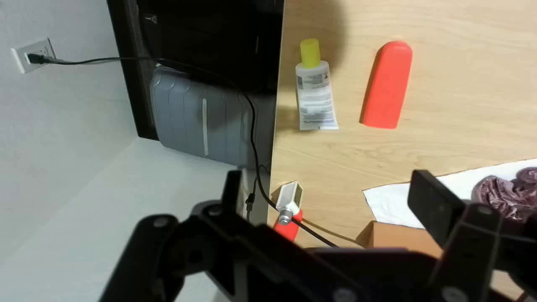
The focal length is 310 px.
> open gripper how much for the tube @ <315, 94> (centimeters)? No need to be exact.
~4 centimeters
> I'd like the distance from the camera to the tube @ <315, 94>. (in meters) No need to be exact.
~0.39 meters
